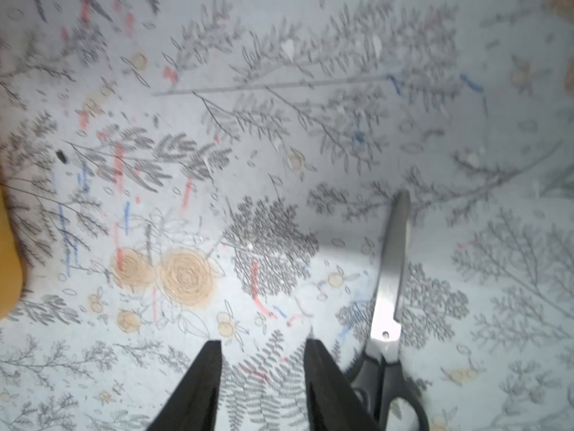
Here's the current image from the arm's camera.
Depth check: which is nearer the camera, the surface at [265, 373] or the surface at [408, 197]?
That's the surface at [408, 197].
Depth check: which is nearer the camera, the surface at [70, 313] or the surface at [154, 88]?
That's the surface at [154, 88].
Let me know the depth of the surface at [273, 323]. (Unit: mm)
Estimated at 161 millimetres.
the camera and the surface at [502, 242] less than 300 millimetres apart? (Y/N)
Y.
